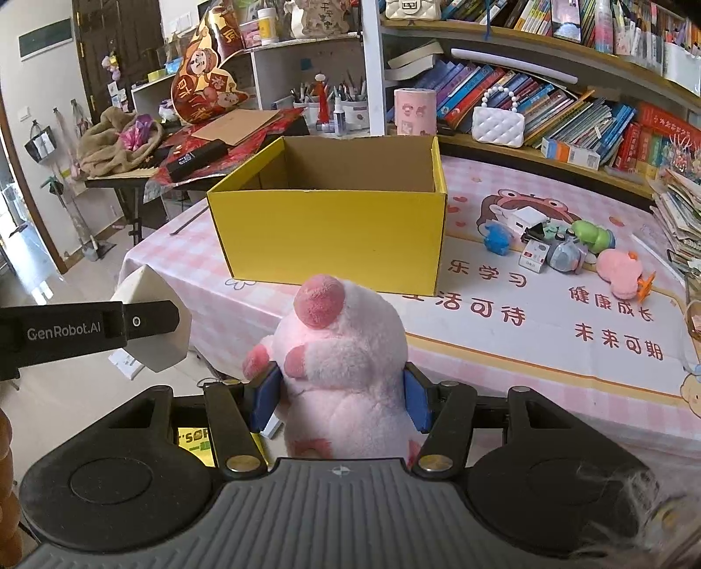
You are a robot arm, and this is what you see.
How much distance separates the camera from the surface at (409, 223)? 300 mm
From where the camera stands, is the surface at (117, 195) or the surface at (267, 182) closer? the surface at (267, 182)
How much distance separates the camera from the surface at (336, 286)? 125 mm
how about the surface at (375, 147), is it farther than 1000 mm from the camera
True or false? false
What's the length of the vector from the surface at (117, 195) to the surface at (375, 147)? 2721 mm
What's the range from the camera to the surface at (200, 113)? 933 mm
